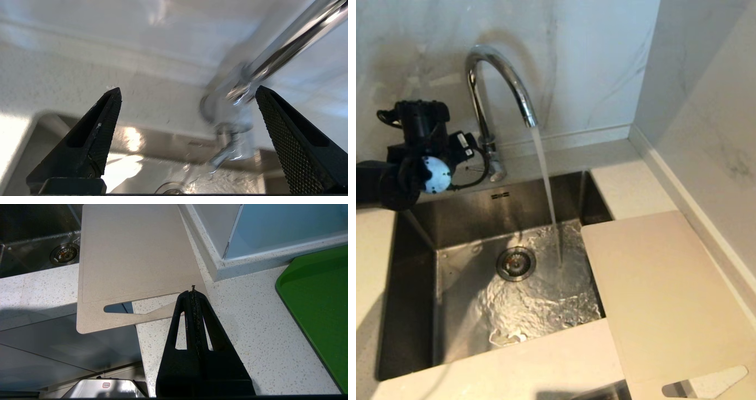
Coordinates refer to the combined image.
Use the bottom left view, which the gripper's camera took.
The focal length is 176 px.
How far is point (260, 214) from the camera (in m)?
0.243
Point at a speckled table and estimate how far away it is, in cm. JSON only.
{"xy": [245, 334], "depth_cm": 30.1}
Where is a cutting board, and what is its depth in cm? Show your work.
Position in the image: (130, 256)
Endpoints: (79, 268), (199, 268)
Apparent size = 199 - 79 = 120 px
Real size ≈ 25.0 cm
Distance from the camera = focal length * real size / apparent size = 176 * 25.0 / 120 = 36.7 cm
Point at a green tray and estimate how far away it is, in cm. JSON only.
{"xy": [317, 304], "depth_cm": 33.0}
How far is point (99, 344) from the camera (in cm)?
58.4
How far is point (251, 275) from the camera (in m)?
0.360
